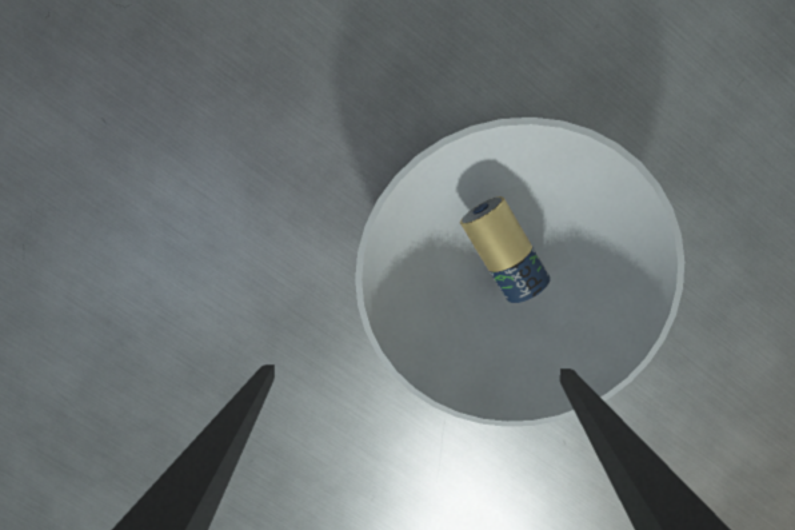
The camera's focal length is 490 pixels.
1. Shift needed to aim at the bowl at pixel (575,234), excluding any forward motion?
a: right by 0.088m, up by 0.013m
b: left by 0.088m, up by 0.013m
a
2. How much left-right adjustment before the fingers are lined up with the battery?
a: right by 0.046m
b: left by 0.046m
a
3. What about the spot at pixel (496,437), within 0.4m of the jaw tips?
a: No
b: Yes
b
